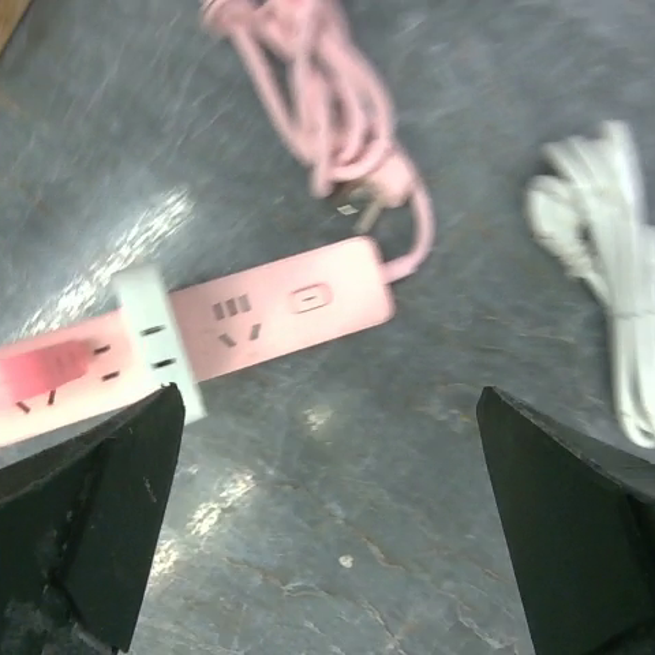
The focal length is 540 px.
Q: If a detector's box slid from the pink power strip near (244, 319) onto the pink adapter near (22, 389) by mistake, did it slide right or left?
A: left
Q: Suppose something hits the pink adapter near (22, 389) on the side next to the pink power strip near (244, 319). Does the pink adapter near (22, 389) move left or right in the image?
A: left
